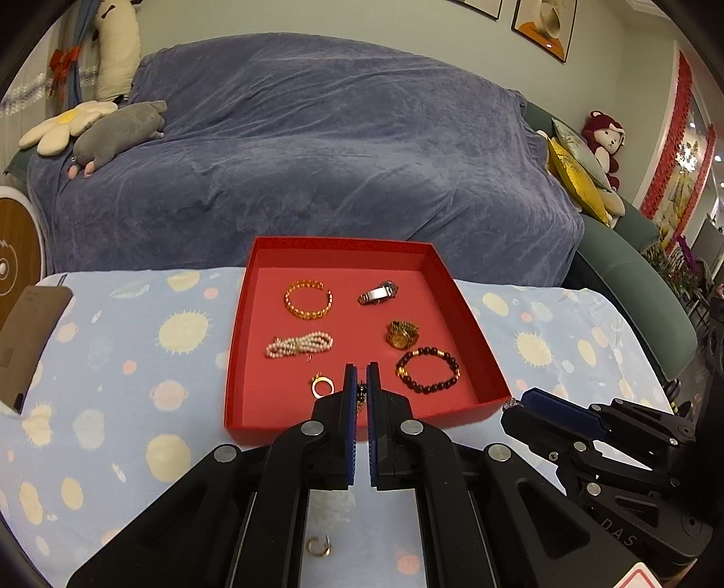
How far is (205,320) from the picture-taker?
0.916 ft

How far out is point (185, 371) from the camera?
23.0cm

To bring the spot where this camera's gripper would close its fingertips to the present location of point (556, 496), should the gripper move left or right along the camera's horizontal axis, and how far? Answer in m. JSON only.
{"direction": "right", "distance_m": 0.048}

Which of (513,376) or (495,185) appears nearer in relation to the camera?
(513,376)

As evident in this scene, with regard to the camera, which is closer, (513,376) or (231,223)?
(513,376)

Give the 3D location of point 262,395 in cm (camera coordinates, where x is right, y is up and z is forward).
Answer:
(-9.2, -8.3, 23.5)

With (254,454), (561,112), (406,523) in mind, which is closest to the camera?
(254,454)

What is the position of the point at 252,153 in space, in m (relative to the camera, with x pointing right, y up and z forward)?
(-0.325, 0.441, 0.687)

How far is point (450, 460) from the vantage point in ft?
0.208

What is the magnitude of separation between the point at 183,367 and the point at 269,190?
56.3 cm

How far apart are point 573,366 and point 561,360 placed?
0.025 m

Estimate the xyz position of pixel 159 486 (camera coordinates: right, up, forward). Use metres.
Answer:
(-0.167, -0.149, 0.147)

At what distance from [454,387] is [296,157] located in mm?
706

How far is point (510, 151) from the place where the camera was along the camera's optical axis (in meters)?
1.035

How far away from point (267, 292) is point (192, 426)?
181 millimetres

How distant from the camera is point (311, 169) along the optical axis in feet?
2.220

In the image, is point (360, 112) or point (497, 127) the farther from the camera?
point (497, 127)

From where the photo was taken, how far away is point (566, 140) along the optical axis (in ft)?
3.487

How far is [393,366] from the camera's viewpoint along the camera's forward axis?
0.935ft

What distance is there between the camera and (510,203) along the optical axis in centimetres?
82.2

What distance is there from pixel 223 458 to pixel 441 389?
0.242m

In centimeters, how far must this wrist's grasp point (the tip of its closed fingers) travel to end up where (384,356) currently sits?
16.4

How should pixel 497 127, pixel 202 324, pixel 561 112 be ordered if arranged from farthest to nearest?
1. pixel 561 112
2. pixel 497 127
3. pixel 202 324

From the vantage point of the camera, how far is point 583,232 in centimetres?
92.8

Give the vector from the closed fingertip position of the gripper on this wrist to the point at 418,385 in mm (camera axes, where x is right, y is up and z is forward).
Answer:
(54, -45, 134)

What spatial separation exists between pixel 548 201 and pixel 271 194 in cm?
103.4

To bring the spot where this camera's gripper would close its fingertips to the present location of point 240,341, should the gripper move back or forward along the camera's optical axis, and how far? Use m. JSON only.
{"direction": "forward", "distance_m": 0.108}
